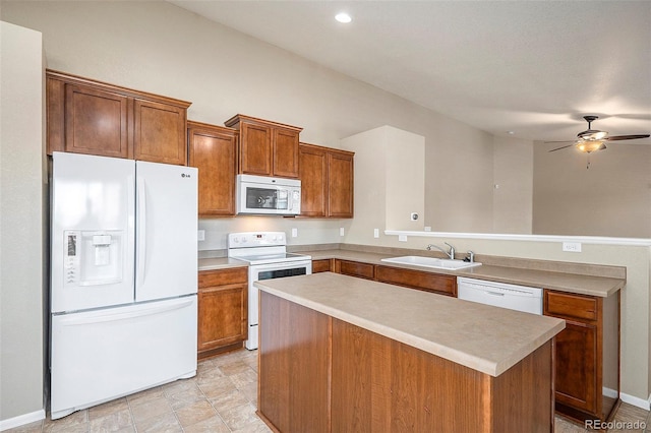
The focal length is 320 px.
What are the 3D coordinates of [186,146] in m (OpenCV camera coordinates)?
(-1.32, -0.66, 3.08)

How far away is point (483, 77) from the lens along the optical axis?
14.2 feet

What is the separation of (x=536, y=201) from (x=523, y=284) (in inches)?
234

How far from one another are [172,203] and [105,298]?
2.69ft

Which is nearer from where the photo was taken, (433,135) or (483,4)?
(483,4)

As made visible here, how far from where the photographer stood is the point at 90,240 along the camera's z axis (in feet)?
7.32

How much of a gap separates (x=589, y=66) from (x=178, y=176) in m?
4.59

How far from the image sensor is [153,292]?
8.19ft

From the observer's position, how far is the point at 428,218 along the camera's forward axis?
595 centimetres

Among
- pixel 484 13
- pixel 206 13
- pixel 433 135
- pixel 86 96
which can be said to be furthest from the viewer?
pixel 433 135

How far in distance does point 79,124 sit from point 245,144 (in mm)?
1425

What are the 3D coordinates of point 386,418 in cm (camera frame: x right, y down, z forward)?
(24, 80, 129)

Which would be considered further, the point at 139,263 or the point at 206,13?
the point at 206,13

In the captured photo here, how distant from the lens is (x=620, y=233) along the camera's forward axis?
652cm

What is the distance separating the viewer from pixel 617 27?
2.98 meters

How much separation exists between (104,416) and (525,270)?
339 cm

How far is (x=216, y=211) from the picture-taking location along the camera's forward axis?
3.32m

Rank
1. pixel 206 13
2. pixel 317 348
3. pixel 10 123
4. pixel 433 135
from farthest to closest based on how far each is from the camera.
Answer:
pixel 433 135 → pixel 206 13 → pixel 10 123 → pixel 317 348

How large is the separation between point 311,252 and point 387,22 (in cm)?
284

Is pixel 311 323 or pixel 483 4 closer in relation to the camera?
pixel 311 323

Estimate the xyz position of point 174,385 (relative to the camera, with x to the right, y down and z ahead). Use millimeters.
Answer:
(-1215, 1362, 2596)

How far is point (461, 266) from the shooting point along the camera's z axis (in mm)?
3041

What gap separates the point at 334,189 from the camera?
4414 mm
